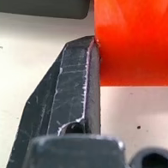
(1) I'd like the distance from the camera to the small orange plastic latch at (142, 22). Answer in mm.
Solution: 94
(2) Find the real distance, not the image one, between the small orange plastic latch at (142, 22) and the spot at (51, 4). Answer in mm.
Solution: 41
(3) Let me know the depth of the spot at (56, 110). Answer in mm.
Solution: 69
(4) Give me the range from the camera to the spot at (50, 149). Answer in mm.
Solution: 59
(5) Need the closer of the spot at (51, 72) and the spot at (116, 114) to the camera.
Solution: spot at (51, 72)
(6) Which is farther out, the spot at (113, 31) or the spot at (51, 4)?
Solution: spot at (51, 4)
